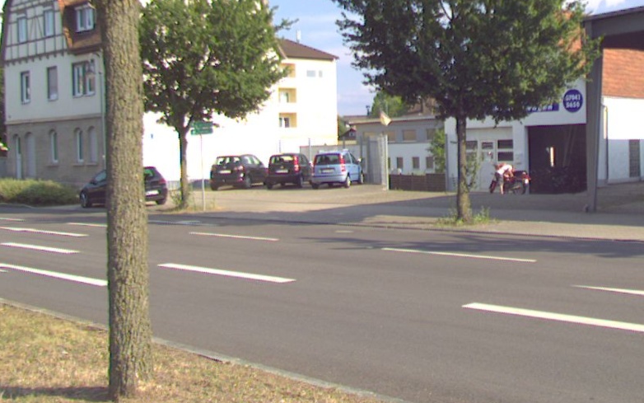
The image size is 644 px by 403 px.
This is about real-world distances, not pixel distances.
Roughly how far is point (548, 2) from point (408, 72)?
12.9 ft

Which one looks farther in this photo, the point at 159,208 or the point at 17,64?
the point at 17,64

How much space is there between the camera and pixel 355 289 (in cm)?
983

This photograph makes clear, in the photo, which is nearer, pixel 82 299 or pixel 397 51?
pixel 82 299

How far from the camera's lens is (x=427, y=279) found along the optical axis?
34.7 feet

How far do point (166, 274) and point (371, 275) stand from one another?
2912mm

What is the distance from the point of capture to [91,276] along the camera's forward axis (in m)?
12.0

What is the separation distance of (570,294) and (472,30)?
39.2 ft

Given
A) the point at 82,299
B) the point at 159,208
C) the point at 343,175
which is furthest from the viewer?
the point at 343,175

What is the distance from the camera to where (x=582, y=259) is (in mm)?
12199

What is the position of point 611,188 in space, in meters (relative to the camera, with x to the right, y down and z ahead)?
(10.99, -0.44, 30.06)

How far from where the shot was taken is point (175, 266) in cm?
1317

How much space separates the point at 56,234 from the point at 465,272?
12.6 meters

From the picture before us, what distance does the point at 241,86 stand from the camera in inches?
998

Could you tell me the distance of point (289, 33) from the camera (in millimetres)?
27077

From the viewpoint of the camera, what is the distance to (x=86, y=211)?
3196cm

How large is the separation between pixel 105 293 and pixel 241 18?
17.1 m

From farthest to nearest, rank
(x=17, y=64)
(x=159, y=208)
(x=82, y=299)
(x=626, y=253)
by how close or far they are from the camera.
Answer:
(x=17, y=64)
(x=159, y=208)
(x=626, y=253)
(x=82, y=299)

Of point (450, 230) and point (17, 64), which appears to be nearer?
point (450, 230)

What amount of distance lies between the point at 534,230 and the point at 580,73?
3.53 metres

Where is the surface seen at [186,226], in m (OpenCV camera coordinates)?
(-3.52, 0.62, 22.69)

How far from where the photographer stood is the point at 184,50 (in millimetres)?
26459

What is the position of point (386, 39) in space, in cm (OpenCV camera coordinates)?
(158, -376, 1942)
